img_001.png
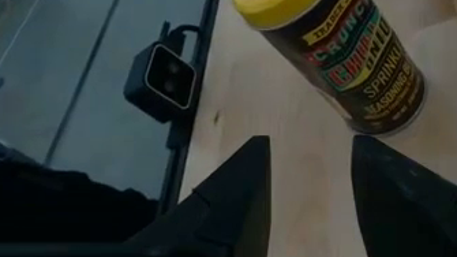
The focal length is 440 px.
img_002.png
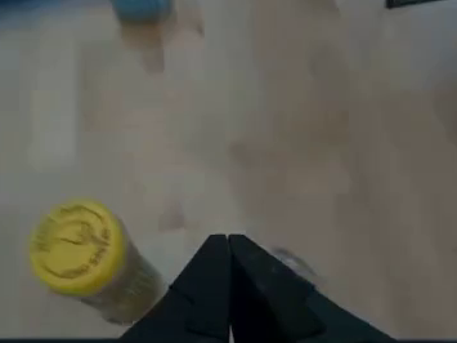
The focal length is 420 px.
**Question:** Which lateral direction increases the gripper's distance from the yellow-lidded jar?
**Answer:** Right.

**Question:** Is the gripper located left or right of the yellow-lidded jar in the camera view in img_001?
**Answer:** Left.

